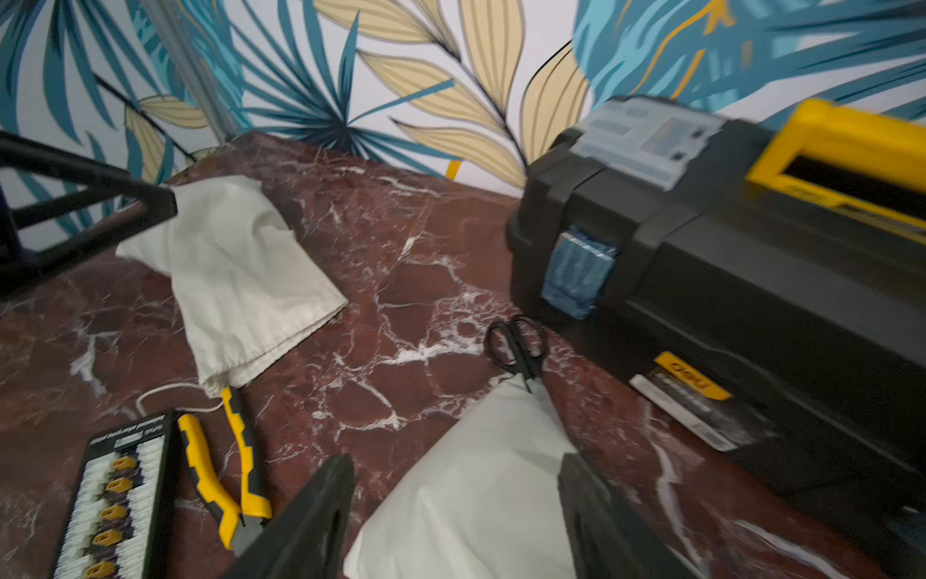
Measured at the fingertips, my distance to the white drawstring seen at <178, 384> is 35.2 cm.
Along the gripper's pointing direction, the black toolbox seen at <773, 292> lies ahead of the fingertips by 11.0 cm.
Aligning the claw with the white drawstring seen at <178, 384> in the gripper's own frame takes 27.2 cm left and 13.5 cm down.
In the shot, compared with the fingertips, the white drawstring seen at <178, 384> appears higher.
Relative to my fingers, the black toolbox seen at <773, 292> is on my right.
